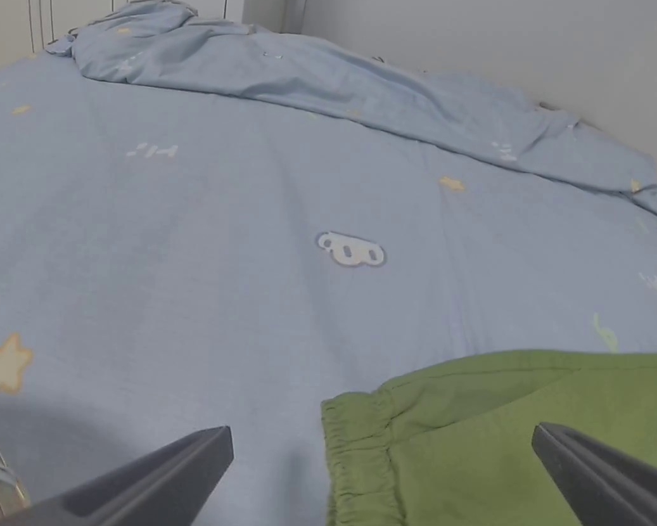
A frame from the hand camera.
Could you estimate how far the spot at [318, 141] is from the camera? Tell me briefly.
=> Estimated at 37.1 cm.
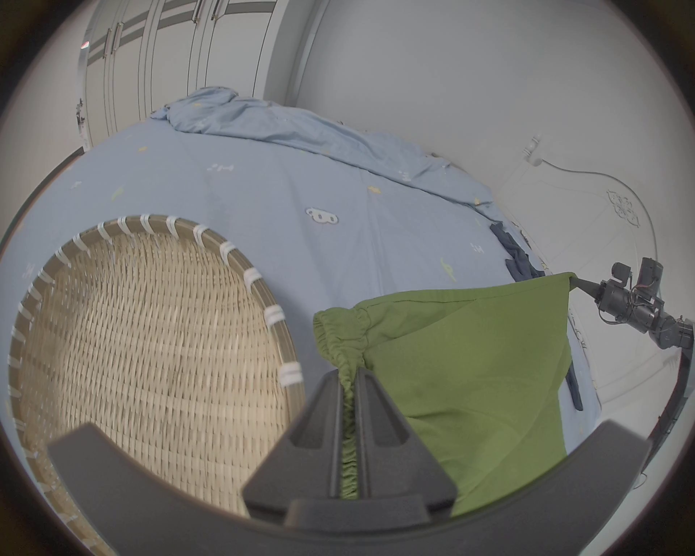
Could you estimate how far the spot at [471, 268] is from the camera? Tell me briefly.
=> Estimated at 35.7 cm.
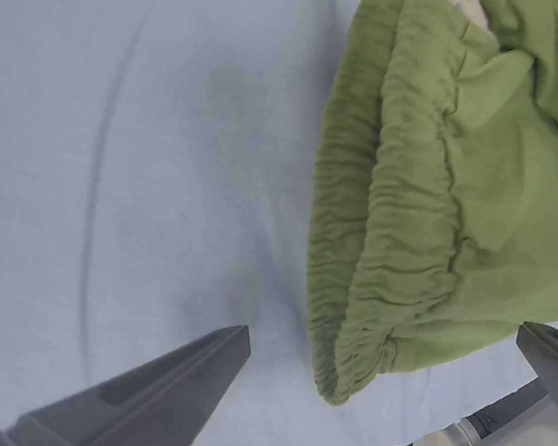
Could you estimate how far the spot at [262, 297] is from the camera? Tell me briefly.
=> Estimated at 11.0 cm.
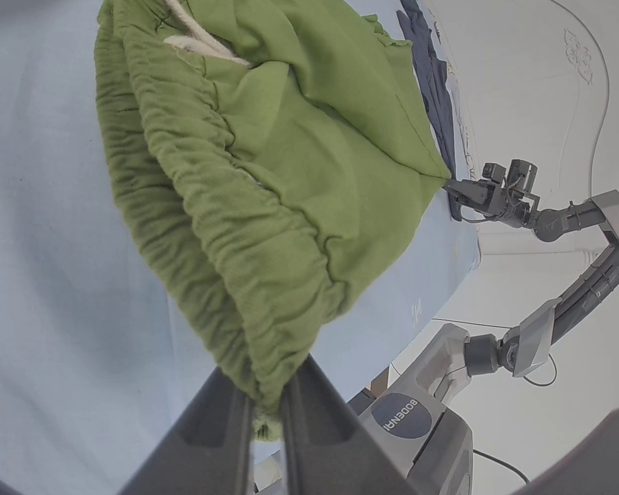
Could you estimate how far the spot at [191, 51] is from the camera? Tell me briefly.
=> Estimated at 7.6 cm.
